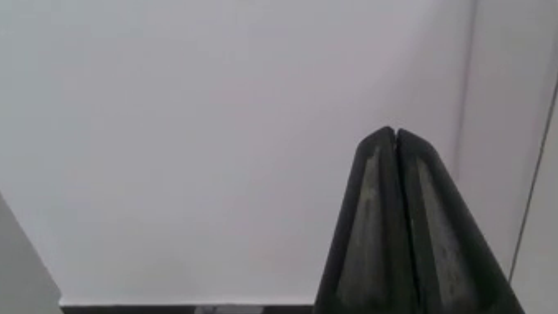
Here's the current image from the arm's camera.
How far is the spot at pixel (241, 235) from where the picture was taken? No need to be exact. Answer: 71 centimetres
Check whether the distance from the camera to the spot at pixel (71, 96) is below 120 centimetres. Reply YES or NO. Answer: YES
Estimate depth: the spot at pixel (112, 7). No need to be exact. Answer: 50 centimetres
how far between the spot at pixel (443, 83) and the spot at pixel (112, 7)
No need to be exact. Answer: 31 centimetres
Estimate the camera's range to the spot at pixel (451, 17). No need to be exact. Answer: 47 centimetres
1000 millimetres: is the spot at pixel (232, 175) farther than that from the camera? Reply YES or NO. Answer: NO
